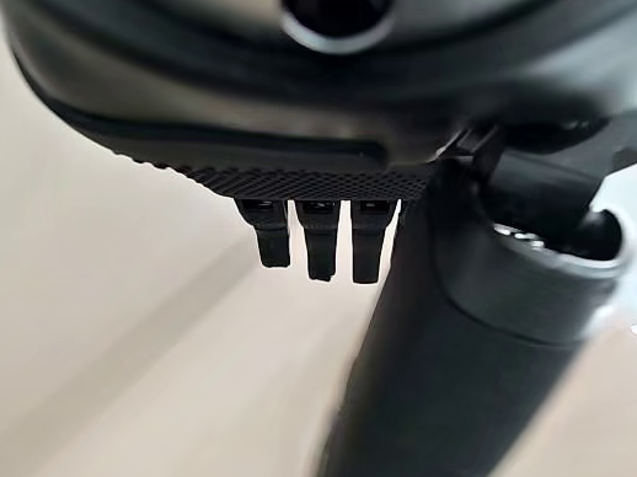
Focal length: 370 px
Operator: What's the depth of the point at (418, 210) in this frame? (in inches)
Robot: 2.5
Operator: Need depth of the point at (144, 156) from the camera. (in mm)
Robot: 68
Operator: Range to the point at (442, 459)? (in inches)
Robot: 2.6
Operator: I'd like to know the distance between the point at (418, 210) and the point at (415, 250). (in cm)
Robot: 0.8
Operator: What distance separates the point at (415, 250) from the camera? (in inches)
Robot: 2.4
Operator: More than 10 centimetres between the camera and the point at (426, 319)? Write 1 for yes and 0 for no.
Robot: 0
